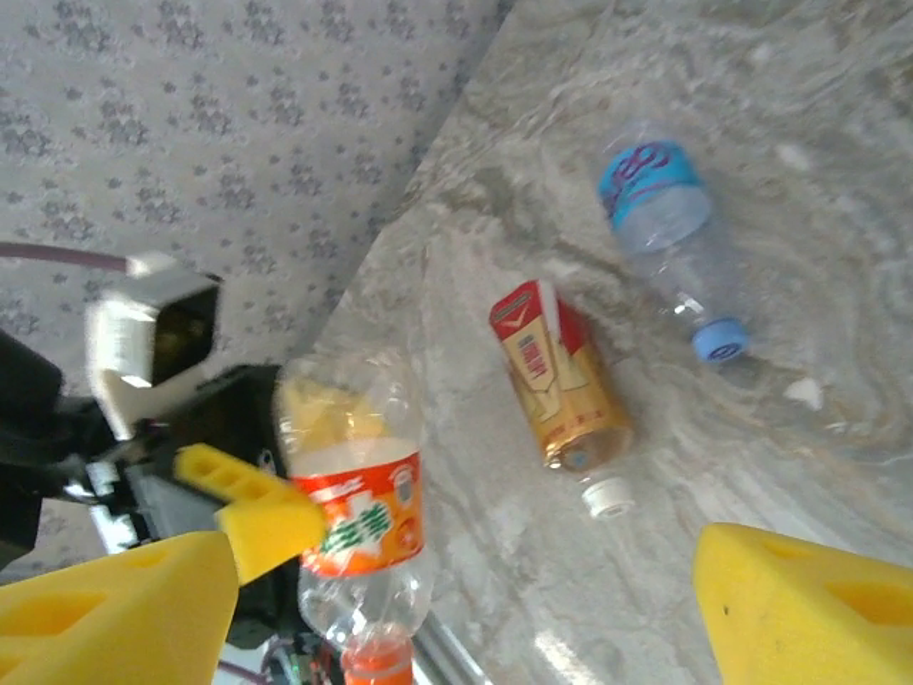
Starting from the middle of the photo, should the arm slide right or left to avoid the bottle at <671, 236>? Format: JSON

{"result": "left"}

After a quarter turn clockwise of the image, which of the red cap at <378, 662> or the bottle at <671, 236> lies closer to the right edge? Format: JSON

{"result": "the bottle"}

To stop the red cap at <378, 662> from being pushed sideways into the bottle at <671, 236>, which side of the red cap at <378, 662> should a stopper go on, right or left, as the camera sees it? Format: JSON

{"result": "right"}

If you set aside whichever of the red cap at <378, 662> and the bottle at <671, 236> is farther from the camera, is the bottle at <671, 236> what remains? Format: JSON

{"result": "no"}

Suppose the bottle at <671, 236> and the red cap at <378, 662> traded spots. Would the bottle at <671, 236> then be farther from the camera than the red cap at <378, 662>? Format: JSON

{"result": "no"}

